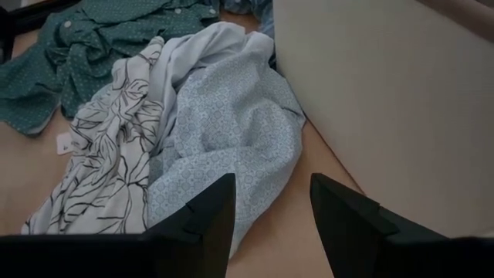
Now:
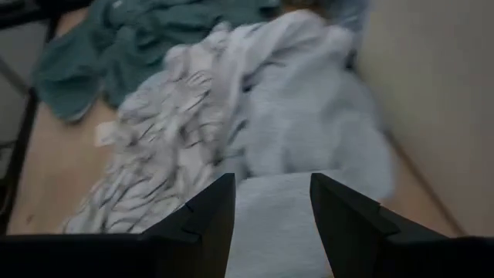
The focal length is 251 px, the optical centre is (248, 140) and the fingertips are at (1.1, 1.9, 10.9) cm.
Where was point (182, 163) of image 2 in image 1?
[124, 154]
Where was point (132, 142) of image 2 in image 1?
[88, 145]
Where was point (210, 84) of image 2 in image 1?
[146, 89]
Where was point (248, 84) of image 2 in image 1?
[180, 86]
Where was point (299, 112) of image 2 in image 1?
[215, 104]
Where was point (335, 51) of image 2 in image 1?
[254, 52]
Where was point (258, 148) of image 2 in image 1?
[183, 135]
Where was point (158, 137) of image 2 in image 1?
[102, 135]
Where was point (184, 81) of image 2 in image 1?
[125, 88]
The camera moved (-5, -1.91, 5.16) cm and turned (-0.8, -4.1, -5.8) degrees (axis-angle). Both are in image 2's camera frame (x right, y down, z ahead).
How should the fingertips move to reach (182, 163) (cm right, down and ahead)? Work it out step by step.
Same point in image 1: (124, 154)
Lens distortion: small
Without the rotation = (124, 154) rotated by (0.8, 4.1, 5.8) degrees = (145, 139)
Disparity in x = 145 − 182 = -37 px
Pixels from centre = 145 − 248 = -103 px
Depth = (focal length × move right − pixels from centre × move ahead) / disparity = (251 × (-5) − (-103) × 5.16) / (-37) = (-1255 − (-531.48)) / (-37) = -723.52 / (-37) = 19.6 cm
Right of the camera = (x − centre x) × depth / focal length = (182 − 248) × 19.6 / 251 = -5.2 cm
Down from the camera = (y − centre y) × depth / focal length = (163 − 140) × 19.6 / 251 = 1.8 cm
From the fingertips = (right, down, depth) − fingertips = (-5.2, 1.8, 19.6) − (1.1, 1.9, 10.9) = (-6.3, -0.1, 8.7) cm
Is that point where the fingertips would close? no
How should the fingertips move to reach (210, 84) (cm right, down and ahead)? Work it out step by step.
Same point in image 1: (146, 89)
Lens distortion: small
Without the rotation = (146, 89) rotated by (0.8, 4.1, 5.8) degrees = (172, 78)
Disparity in x = 172 − 210 = -38 px
Pixels from centre = 172 − 248 = -76 px
Depth = (focal length × move right − pixels from centre × move ahead) / disparity = (251 × (-5) − (-76) × 5.16) / (-38) = (-1255 − (-392.16)) / (-38) = -862.84 / (-38) = 22.7 cm
Right of the camera = (x − centre x) × depth / focal length = (210 − 248) × 22.7 / 251 = -3.4 cm
Down from the camera = (y − centre y) × depth / focal length = (84 − 140) × 22.7 / 251 = -5.1 cm
From the fingertips = (right, down, depth) − fingertips = (-3.4, -5.1, 22.7) − (1.1, 1.9, 10.9) = (-4.5, -7.0, 11.8) cm
Is that point where the fingertips would close? no
